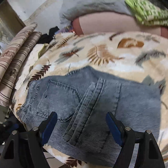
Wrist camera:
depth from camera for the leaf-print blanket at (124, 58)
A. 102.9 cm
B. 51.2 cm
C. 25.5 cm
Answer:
C
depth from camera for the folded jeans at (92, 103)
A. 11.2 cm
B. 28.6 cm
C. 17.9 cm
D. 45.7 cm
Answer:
C
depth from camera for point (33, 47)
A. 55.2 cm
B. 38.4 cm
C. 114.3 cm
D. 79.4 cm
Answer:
A
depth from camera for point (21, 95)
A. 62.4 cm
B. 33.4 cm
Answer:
B
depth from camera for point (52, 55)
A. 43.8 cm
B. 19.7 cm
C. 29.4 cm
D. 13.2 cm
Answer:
A
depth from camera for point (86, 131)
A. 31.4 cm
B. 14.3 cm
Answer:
B
